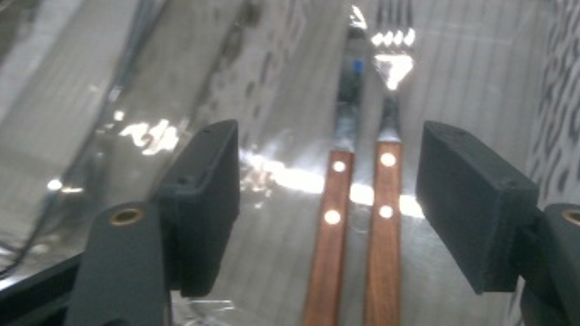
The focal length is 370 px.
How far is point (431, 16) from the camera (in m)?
0.243
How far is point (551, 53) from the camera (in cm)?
21.0
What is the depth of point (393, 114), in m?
0.219
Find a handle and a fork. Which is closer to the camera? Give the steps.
Handle: pixel (327, 267), depth ≈ 17.7 cm
Fork: pixel (395, 34), depth ≈ 24.1 cm
Comparison: 17.7 < 24.1
Answer: handle
